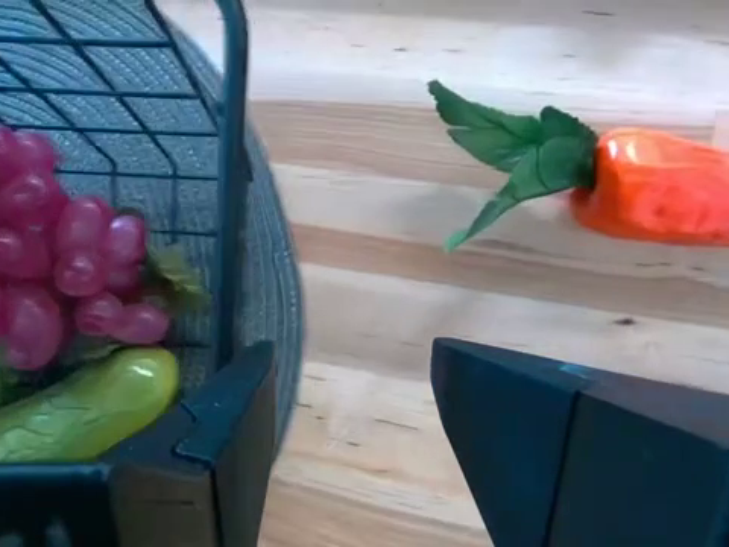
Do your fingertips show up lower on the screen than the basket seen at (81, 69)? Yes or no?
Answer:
Yes
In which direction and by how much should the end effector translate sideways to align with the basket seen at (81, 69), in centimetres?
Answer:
Left by 12.9cm
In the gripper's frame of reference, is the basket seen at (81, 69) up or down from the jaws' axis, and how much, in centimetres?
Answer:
Up by 6.7cm
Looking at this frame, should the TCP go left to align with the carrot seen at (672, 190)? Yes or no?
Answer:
No
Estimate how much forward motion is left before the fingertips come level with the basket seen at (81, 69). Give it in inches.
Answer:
6.9in
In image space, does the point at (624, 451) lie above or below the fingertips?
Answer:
Below
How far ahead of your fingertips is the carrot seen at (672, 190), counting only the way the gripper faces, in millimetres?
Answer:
74mm
